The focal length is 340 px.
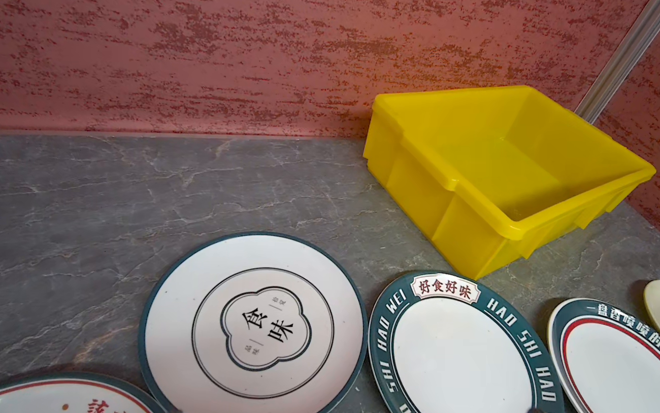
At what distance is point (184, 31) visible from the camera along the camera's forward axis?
432 millimetres

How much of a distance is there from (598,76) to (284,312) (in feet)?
2.545

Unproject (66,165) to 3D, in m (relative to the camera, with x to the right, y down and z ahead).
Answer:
(-0.285, -0.039, 0.398)

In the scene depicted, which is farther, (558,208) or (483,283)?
(483,283)

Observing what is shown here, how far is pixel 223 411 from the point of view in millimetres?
234

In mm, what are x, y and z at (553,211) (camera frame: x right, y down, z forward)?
(232, 5, 341)

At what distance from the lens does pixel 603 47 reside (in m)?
0.639

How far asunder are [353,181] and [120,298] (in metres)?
0.295

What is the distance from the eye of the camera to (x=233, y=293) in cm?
31.1

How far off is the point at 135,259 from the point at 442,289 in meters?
0.301

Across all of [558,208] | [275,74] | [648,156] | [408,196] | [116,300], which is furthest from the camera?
[648,156]

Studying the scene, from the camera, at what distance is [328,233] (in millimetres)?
396

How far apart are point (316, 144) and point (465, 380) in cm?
36.1

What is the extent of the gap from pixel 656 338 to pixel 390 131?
374 mm

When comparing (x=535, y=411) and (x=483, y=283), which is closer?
(x=535, y=411)

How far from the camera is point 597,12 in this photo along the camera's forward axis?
58.5 centimetres

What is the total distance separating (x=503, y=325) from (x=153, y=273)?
344 millimetres

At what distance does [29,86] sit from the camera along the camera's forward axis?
0.429 m

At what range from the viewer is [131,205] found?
1.224 feet

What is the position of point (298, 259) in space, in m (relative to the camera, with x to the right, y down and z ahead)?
(-0.031, 0.051, 0.347)

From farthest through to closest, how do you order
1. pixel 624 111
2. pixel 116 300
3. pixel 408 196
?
pixel 624 111 → pixel 408 196 → pixel 116 300

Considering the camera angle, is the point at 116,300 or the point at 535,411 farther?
the point at 116,300

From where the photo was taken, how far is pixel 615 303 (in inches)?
15.79
